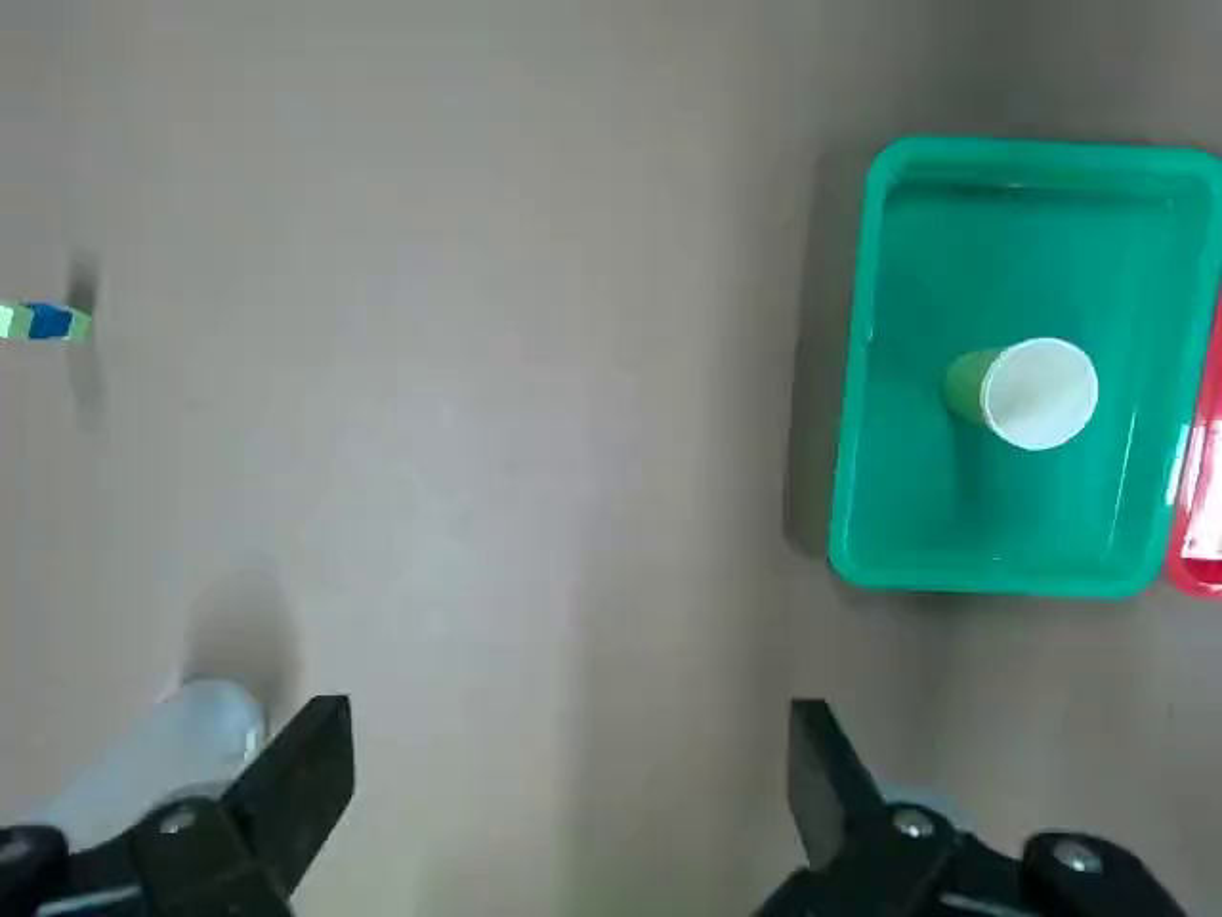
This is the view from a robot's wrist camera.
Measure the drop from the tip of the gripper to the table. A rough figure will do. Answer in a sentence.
The tips are 44 centimetres up.
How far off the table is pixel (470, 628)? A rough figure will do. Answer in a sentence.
It's 0 centimetres up.
